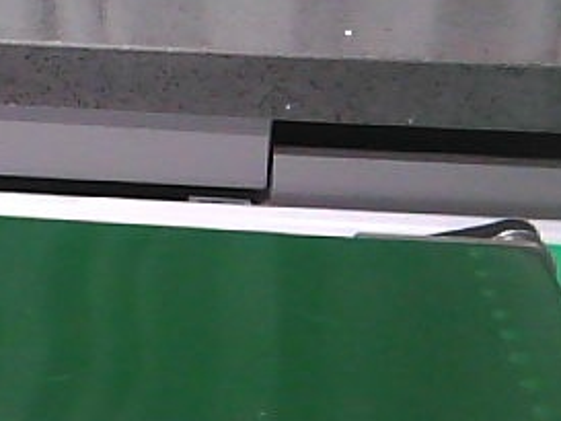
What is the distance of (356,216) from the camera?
2.000ft

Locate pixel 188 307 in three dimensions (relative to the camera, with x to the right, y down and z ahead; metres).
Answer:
(-0.034, 0.035, 0.367)

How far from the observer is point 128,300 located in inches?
14.53

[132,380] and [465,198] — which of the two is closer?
[132,380]

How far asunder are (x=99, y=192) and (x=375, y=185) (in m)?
0.169

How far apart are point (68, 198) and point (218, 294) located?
0.851 ft

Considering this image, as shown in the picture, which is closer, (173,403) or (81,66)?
(173,403)

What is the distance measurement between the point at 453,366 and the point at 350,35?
314 millimetres

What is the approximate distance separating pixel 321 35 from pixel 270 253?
0.783 ft

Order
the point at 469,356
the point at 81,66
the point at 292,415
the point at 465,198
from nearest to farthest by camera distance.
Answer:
the point at 292,415 → the point at 469,356 → the point at 81,66 → the point at 465,198

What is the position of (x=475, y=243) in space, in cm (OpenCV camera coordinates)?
(8.0, 1.4, 43.0)

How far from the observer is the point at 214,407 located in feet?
1.026

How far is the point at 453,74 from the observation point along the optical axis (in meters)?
0.581

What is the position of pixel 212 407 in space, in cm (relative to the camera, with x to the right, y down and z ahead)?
(-2.1, 6.2, 31.3)

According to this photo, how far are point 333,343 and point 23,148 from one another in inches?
12.58

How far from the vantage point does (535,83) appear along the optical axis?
58.3 cm

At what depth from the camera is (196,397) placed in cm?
31.7

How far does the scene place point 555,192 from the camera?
623mm

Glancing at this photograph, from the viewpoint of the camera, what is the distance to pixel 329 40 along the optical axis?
0.605m

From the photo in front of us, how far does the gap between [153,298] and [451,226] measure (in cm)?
27.5

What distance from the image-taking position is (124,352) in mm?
338

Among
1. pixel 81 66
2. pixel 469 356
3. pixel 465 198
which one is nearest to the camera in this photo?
pixel 469 356

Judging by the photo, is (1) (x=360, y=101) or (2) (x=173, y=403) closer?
(2) (x=173, y=403)
